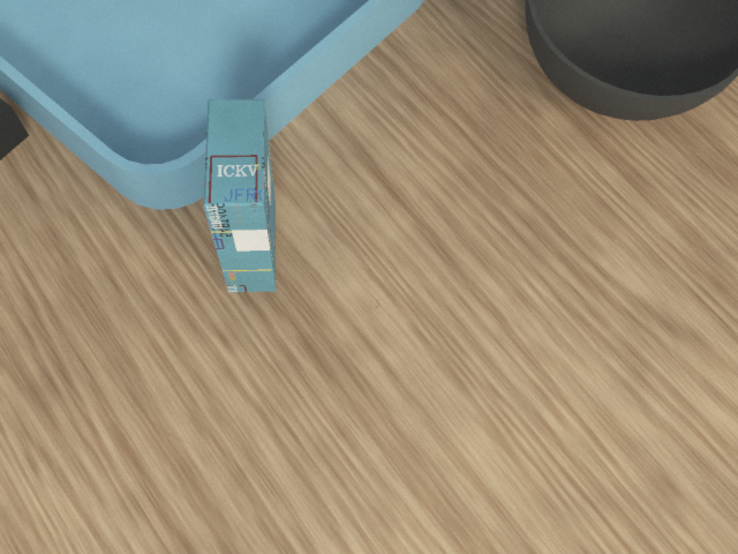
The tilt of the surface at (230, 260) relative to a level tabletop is 90 deg.
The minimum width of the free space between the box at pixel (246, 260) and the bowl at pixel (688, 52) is 0.15 m.
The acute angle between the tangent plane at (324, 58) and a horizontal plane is 89 deg.
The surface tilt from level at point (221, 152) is 0 deg.
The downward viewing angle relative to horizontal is 66 deg.
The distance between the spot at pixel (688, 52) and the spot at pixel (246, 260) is 0.29 m.
